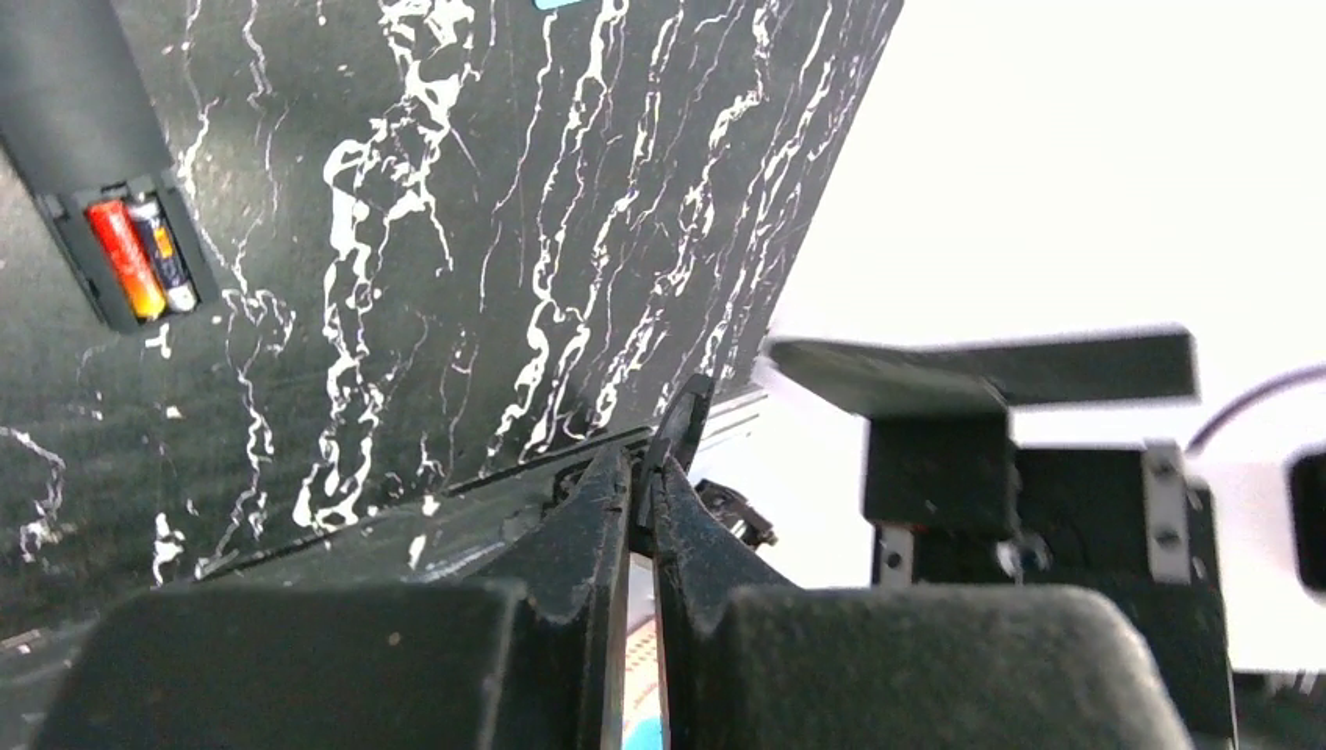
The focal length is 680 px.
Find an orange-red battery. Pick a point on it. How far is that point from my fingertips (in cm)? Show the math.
Where the fingertips would meet: pixel (640, 462), depth ≈ 14.9 cm
Orange-red battery: pixel (108, 214), depth ≈ 21.4 cm
Forward = object depth − fingertip depth = 21.4 − 14.9 = 6.5 cm
Right of the fingertips ≈ -17.2 cm
Down from the fingertips ≈ -7.1 cm
Straight-line distance = √(forward² + right² + down²) = √(6.5² + (-17.2)² + (-7.1)²) = 19.7 cm
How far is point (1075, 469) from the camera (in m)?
0.215
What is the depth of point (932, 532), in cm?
22.0
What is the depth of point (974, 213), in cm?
68.9
